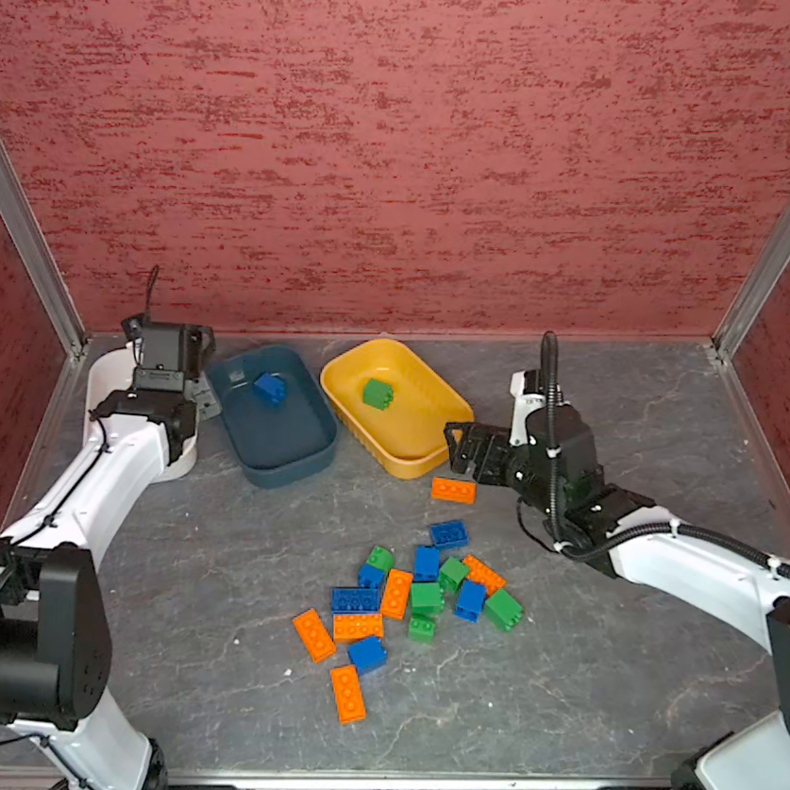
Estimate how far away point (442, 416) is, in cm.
110.1
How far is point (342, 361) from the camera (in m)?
1.123
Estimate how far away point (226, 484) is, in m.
1.049
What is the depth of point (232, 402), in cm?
113.3
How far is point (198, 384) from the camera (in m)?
0.840
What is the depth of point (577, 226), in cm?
107.7
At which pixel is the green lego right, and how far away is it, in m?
(502, 606), 0.899 m
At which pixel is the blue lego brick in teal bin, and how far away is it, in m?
(270, 388), 1.145 m
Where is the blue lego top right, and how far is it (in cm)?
(445, 534), 97.5 cm
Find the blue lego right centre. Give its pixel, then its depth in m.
(468, 607), 0.896 m
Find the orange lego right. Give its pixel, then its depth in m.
(494, 582), 0.934 m
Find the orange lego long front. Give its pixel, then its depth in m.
(346, 690), 0.845 m
